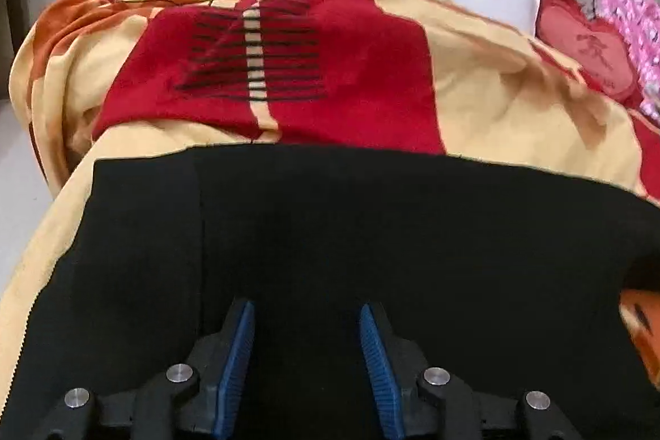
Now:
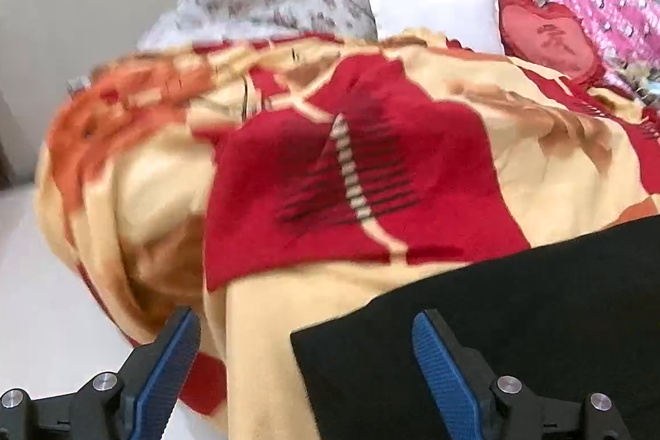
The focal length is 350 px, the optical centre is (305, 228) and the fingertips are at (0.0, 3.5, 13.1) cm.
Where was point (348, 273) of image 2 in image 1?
[200, 132]
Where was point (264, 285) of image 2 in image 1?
[126, 131]
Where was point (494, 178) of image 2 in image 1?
[431, 97]
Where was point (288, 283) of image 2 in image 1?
[141, 130]
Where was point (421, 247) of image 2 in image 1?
[298, 130]
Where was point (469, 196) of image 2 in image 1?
[393, 106]
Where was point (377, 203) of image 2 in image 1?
[276, 89]
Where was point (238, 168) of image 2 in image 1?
[152, 39]
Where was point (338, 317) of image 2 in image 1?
[148, 156]
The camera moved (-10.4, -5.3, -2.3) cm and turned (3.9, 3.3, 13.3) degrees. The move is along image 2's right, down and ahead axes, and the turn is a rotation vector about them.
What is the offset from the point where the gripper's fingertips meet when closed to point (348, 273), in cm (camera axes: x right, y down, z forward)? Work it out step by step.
In image 1: (200, 132)
Lens distortion: small
Without the rotation = (200, 132) rotated by (-3.9, -3.3, -13.3) degrees = (163, 184)
Disparity in x = 163 - 348 = -185 px
Pixels from centre = 163 - 305 = -142 px
Depth = (focal length * move right - pixels from centre * move ahead) / disparity = (350 * (-10.4) - (-142) * (-2.3)) / (-185) = (-3640 - 326.6) / (-185) = -3966.6 / (-185) = 21.4 cm
Right of the camera = (x - centre x) * depth / focal length = (348 - 305) * 21.4 / 350 = 2.6 cm
Down from the camera = (y - centre y) * depth / focal length = (273 - 228) * 21.4 / 350 = 2.8 cm
From the fingertips = (right, down, depth) - fingertips = (2.6, 2.8, 21.4) - (0.0, 3.5, 13.1) = (2.6, -0.7, 8.3) cm
Would closing now pinch that exact spot? no
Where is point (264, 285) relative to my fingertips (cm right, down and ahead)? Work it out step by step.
In image 1: (126, 131)
Lens distortion: too large to triangulate
Estimated depth ~ 20.6 cm
Right of the camera = (x - centre x) * depth / focal length = (264 - 305) * 20.6 / 350 = -2.4 cm
Down from the camera = (y - centre y) * depth / focal length = (285 - 228) * 20.6 / 350 = 3.4 cm
From the fingertips = (right, down, depth) - fingertips = (-2.4, 3.4, 20.6) - (0.0, 3.5, 13.1) = (-2.4, -0.1, 7.5) cm
Would closing now pinch that exact spot? no
